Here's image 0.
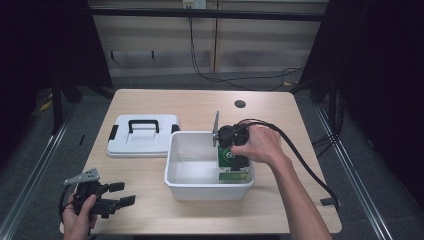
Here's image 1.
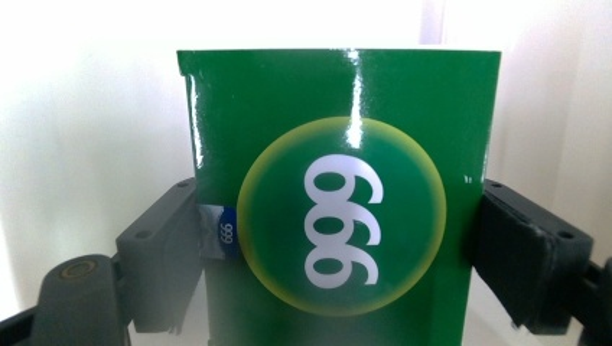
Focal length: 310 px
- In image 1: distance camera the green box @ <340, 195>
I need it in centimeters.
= 7.6
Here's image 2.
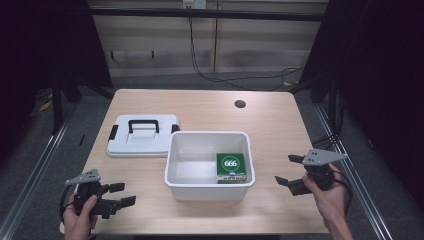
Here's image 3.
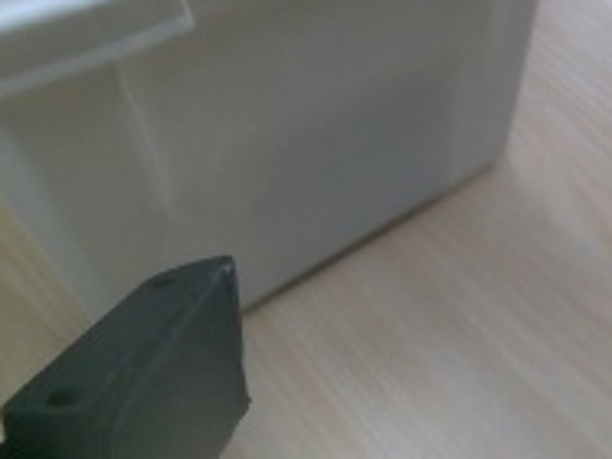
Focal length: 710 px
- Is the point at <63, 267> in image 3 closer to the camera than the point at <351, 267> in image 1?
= nope
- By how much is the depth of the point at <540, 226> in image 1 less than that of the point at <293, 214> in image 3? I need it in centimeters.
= 14.4
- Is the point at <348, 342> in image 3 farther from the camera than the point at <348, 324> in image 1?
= yep
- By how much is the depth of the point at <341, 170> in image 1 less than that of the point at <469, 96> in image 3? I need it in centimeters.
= 14.3
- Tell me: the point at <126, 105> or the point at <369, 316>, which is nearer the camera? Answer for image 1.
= point at <369, 316>
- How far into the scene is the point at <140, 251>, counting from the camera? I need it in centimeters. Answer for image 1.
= 6.3
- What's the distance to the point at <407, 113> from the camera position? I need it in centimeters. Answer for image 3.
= 20.6
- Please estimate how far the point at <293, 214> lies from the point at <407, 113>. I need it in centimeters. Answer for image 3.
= 4.4
